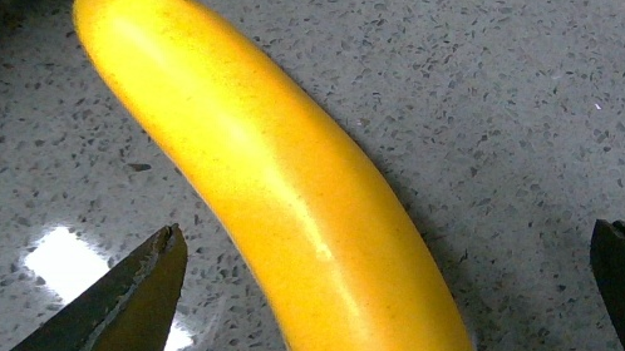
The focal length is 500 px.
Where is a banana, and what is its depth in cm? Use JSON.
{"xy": [333, 248], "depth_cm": 10.8}
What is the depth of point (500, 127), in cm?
15.9
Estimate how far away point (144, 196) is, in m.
0.146
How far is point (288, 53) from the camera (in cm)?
16.6
